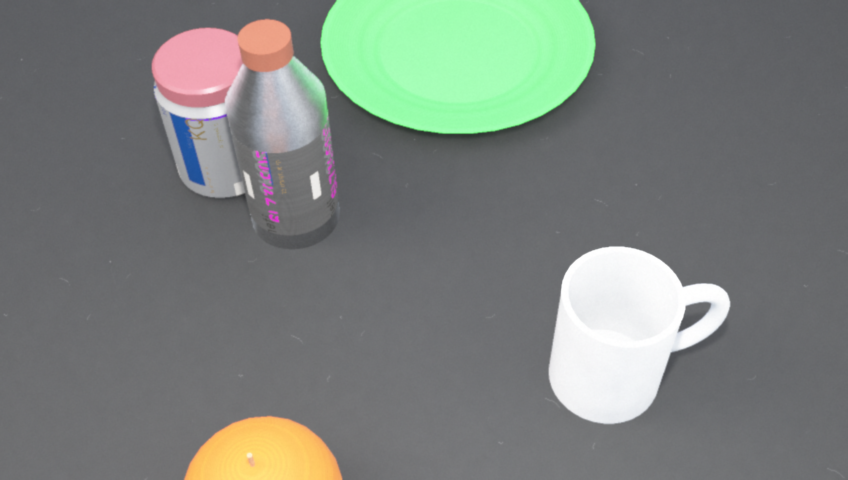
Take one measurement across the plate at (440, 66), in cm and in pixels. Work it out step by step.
Actual size ≈ 19.9 cm
Edge pixels: (326, 66), (589, 66)
Apparent size = 589 - 326 = 263 px
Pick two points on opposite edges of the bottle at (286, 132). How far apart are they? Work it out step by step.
Actual size ≈ 5.8 cm
Edge pixels: (234, 144), (328, 123)
Apparent size = √((328 - 234)² + (144 - 123)²) = 96 px
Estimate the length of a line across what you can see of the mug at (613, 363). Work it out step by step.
Actual size ≈ 10.3 cm
Edge pixels: (588, 419), (661, 262)
Apparent size = √((661 - 588)² + (419 - 262)²) = 173 px
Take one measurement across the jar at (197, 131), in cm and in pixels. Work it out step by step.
Actual size ≈ 11.2 cm
Edge pixels: (196, 29), (199, 193)
Apparent size = √((199 - 196)² + (193 - 29)²) = 164 px
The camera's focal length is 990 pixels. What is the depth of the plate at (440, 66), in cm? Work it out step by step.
Depth = focal length × actual size / apparent size = 990 × 19.9 / 263 = 74.9 cm
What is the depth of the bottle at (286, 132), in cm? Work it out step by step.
Depth = focal length × actual size / apparent size = 990 × 5.8 / 96 = 59.8 cm
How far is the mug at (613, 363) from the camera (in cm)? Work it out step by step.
Depth = focal length × actual size / apparent size = 990 × 10.3 / 173 = 58.9 cm
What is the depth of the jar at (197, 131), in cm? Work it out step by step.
Depth = focal length × actual size / apparent size = 990 × 11.2 / 164 = 67.6 cm
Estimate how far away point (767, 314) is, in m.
0.629
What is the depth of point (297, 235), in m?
0.655
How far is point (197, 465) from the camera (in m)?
0.499
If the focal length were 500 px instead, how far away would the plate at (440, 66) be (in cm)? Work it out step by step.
Depth = focal length × actual size / apparent size = 500 × 19.9 / 263 = 37.8 cm
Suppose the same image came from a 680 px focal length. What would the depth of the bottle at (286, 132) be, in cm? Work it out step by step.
Depth = focal length × actual size / apparent size = 680 × 5.8 / 96 = 41.1 cm
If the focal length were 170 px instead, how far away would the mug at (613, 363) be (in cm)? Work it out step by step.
Depth = focal length × actual size / apparent size = 170 × 10.3 / 173 = 10.1 cm
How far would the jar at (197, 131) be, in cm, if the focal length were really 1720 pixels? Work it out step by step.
Depth = focal length × actual size / apparent size = 1720 × 11.2 / 164 = 117.5 cm
